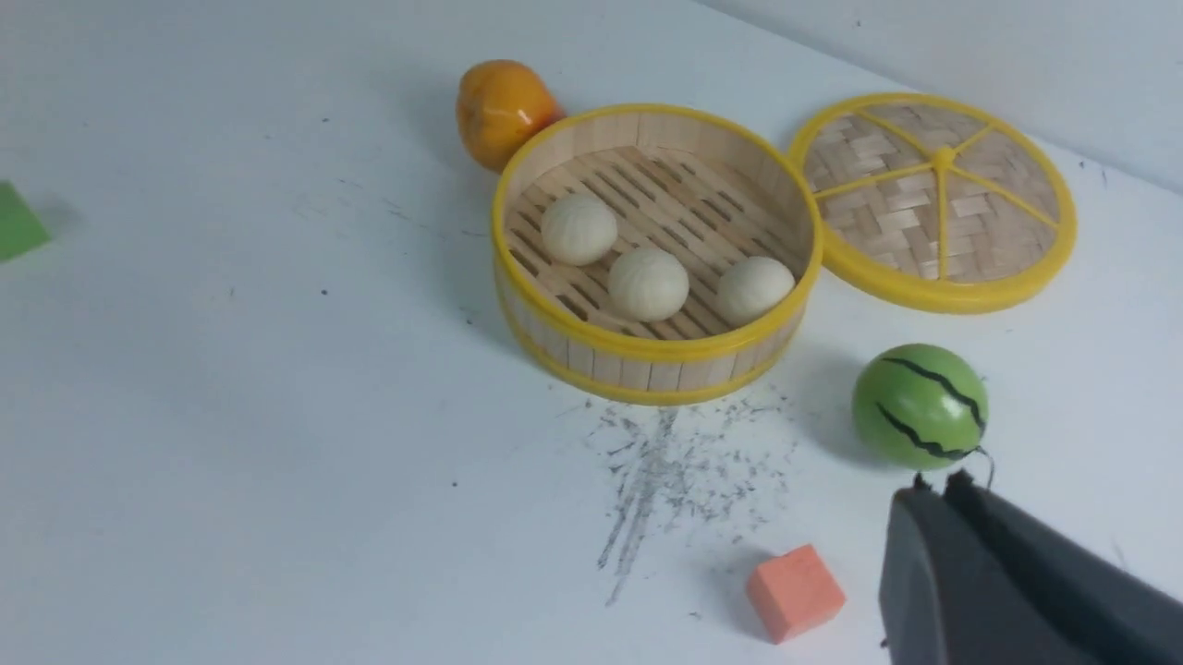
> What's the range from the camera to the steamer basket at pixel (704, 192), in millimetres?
Measured from the camera, the steamer basket at pixel (704, 192) is 624 mm away.
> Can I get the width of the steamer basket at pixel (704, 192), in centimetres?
The span of the steamer basket at pixel (704, 192) from edge to edge is 20.9 cm.
